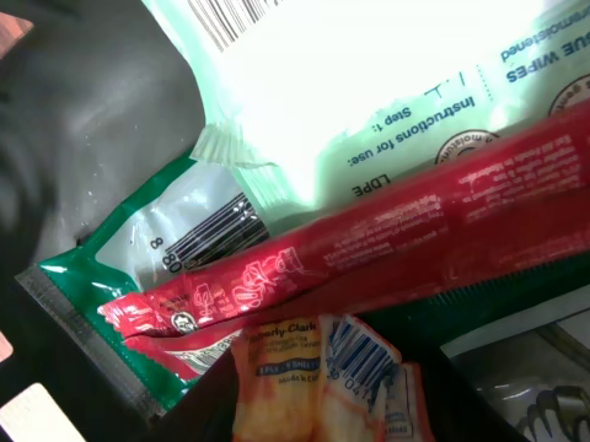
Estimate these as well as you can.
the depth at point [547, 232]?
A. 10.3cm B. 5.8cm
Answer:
B.
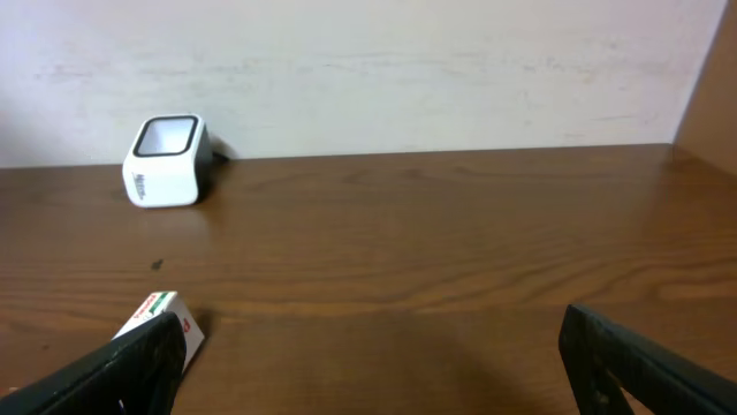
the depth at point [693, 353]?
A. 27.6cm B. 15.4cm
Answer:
A.
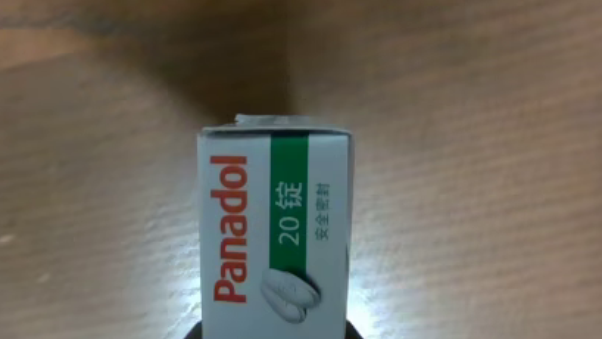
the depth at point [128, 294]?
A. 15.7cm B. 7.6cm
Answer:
A.
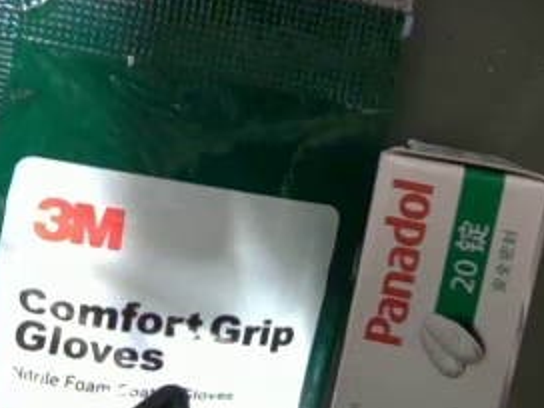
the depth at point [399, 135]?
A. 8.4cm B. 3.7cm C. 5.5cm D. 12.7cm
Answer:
D.
